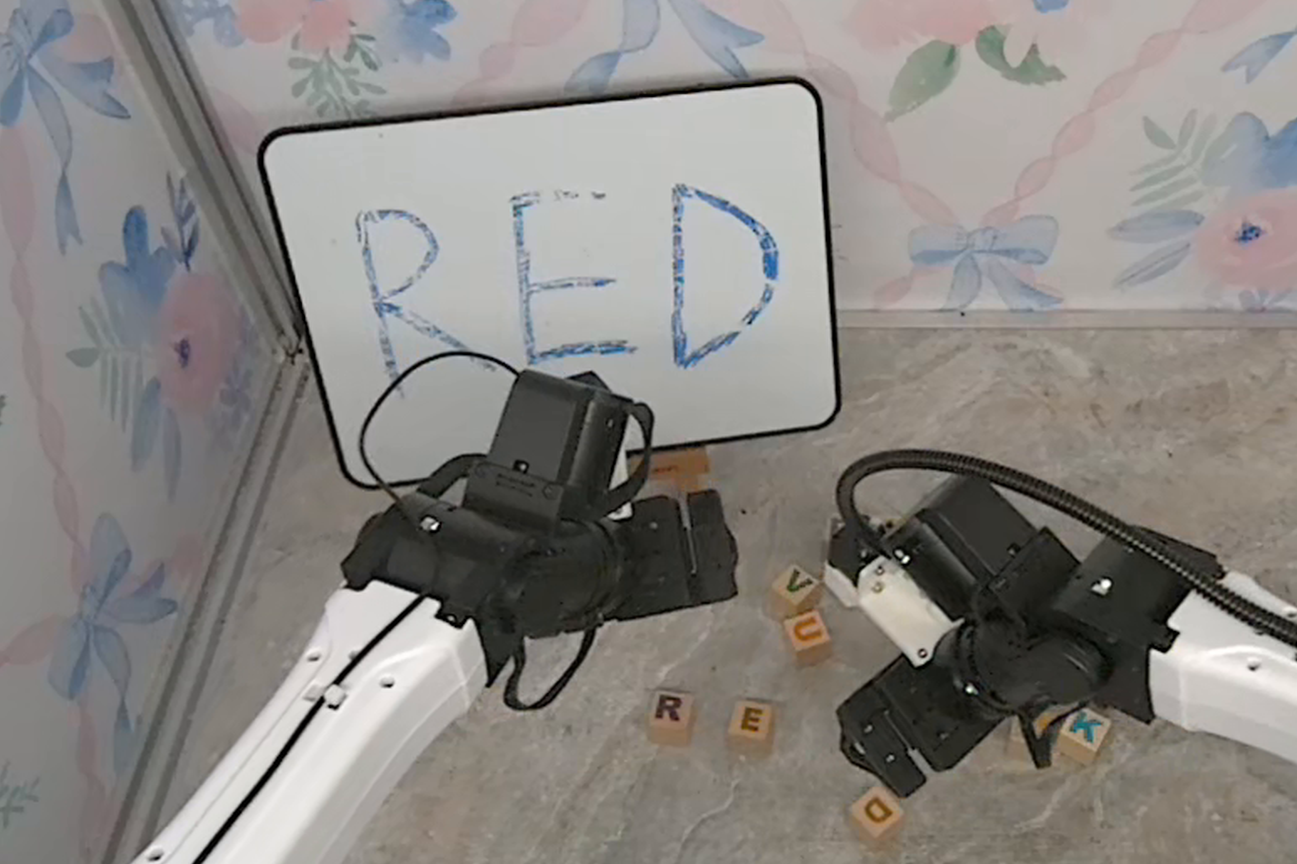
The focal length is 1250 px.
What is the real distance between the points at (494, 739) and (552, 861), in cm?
11.2
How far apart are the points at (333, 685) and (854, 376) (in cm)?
75.7
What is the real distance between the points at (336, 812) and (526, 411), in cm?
21.3
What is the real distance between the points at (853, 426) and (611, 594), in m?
0.50
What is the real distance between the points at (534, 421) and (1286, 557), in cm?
71.7
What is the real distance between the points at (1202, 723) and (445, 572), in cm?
34.3
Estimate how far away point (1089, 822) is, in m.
0.92
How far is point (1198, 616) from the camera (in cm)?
55.9
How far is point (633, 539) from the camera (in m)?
0.72
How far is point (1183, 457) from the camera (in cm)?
113.8
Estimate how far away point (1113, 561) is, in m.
0.60
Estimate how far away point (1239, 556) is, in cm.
106.7
